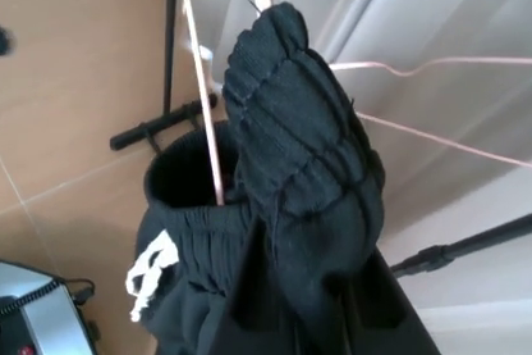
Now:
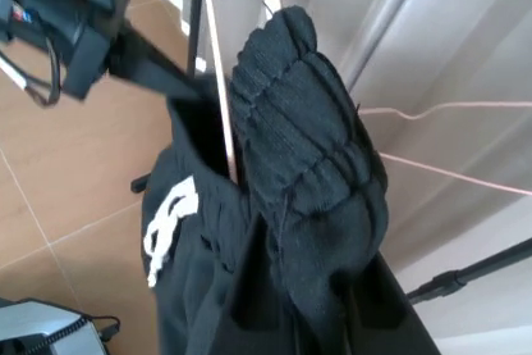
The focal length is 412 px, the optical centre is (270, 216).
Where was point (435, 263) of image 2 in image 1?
[423, 234]
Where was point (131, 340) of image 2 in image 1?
[107, 301]
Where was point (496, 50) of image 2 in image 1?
[507, 0]
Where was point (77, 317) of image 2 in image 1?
[48, 279]
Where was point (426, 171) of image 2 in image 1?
[420, 135]
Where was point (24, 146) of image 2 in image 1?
out of view
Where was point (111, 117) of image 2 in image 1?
[90, 67]
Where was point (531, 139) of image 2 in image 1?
out of view
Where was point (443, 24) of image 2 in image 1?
out of view
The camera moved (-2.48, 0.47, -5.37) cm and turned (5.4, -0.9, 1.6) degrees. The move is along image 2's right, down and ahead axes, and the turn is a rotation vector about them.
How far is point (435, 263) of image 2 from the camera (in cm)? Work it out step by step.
In image 1: (423, 234)
Lens distortion: small
With the camera's turn undone = (423, 234) rotated by (-5.4, 0.9, -1.6) degrees = (433, 269)
Disparity in y = 269 - 263 = 6 px, too small to triangulate
Depth by eye ≈ 110.4 cm
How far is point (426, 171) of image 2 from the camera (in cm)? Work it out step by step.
In image 1: (420, 135)
Lens distortion: small
With the camera's turn undone = (420, 135) rotated by (-5.4, 0.9, -1.6) degrees = (423, 170)
Disparity in x = 423 - 426 = -3 px, too small to triangulate
Depth by eye ≈ 93.3 cm
